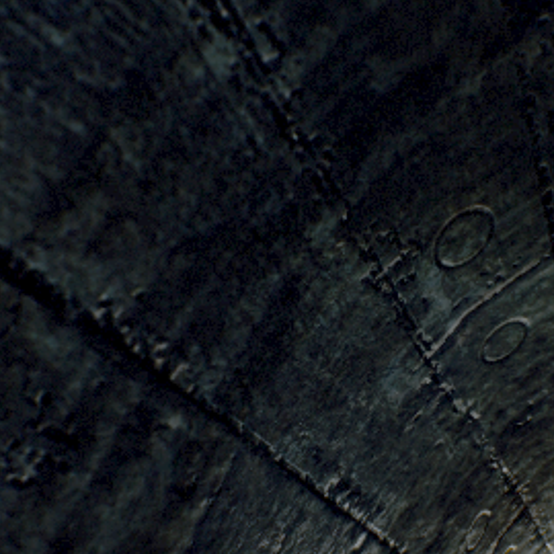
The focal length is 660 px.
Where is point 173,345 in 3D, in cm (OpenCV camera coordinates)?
(-11, 8, 77)

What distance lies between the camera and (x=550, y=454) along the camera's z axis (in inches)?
68.0

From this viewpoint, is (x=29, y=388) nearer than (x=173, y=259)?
Yes

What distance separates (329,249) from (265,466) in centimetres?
33

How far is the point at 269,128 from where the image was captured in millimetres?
779

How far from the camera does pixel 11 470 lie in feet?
2.13

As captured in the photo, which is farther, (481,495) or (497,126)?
(481,495)

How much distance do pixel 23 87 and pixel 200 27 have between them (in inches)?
7.0

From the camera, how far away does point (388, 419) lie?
1.16 meters

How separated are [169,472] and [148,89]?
43cm

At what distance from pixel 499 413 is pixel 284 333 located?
778 millimetres

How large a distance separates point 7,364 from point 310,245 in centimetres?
40

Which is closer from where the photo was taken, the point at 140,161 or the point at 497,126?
the point at 140,161

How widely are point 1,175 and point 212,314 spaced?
11.0 inches

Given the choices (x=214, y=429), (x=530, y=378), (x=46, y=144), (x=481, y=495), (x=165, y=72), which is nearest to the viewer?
(x=46, y=144)

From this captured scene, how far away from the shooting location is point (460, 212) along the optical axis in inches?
40.2

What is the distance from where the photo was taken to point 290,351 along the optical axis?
920mm

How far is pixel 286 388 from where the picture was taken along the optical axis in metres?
0.93

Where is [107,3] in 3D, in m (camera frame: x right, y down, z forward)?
(-0.14, -0.23, 0.64)

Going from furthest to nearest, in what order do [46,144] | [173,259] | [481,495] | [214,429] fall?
[481,495]
[214,429]
[173,259]
[46,144]

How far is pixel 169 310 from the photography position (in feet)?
2.49

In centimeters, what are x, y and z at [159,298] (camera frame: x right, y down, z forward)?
(-12, 3, 75)

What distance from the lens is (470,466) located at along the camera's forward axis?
1.47 metres
